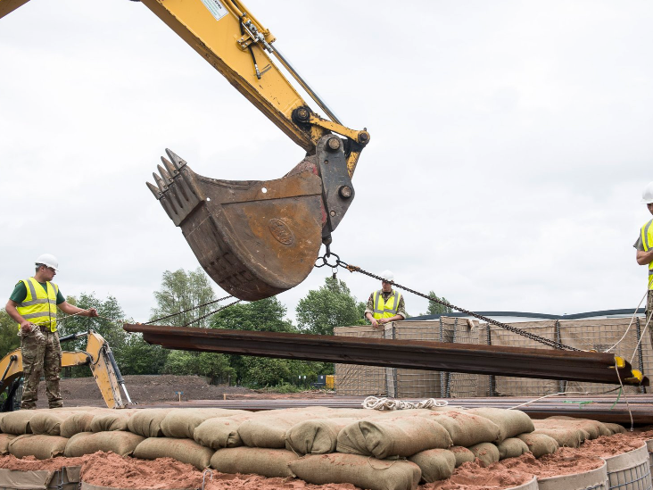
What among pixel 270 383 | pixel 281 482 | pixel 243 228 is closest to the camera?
pixel 281 482

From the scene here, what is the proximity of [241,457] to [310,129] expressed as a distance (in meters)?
3.99

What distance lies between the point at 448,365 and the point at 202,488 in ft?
11.4

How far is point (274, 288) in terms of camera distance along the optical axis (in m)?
5.71

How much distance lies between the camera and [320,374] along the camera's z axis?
1380 inches

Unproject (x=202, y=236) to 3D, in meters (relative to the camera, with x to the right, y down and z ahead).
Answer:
(-1.06, -0.08, 5.69)

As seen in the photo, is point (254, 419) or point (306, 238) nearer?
point (254, 419)

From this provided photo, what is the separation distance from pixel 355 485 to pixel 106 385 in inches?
212

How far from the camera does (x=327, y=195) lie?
20.5ft

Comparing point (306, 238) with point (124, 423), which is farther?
point (306, 238)

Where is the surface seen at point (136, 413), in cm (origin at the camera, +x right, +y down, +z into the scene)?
(-117, 103, 407)

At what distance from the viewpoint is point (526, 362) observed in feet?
19.1

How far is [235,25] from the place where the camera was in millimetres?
6598

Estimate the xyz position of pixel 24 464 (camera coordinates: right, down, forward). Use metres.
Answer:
(-1.88, 1.36, 4.13)

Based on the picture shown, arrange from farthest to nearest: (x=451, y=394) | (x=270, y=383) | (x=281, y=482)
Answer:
(x=270, y=383), (x=451, y=394), (x=281, y=482)

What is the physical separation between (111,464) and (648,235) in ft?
16.1

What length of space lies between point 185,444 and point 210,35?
422cm

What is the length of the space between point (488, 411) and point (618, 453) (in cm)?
78

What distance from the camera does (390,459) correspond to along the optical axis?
9.68 ft

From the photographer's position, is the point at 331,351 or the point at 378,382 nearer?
the point at 331,351

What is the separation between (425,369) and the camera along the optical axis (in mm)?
6287

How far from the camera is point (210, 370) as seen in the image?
3311cm

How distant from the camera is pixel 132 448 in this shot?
3944mm
